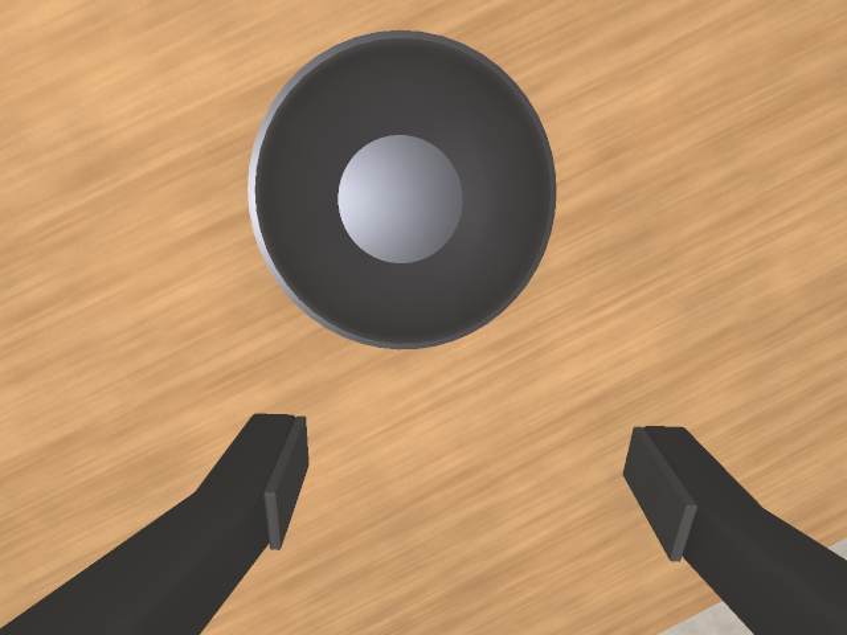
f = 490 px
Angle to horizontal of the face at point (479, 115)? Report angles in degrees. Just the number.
38
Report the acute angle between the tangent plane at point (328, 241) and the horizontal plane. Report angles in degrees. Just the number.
25
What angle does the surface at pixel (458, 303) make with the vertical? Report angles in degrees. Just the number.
45
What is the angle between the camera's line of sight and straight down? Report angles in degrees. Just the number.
16
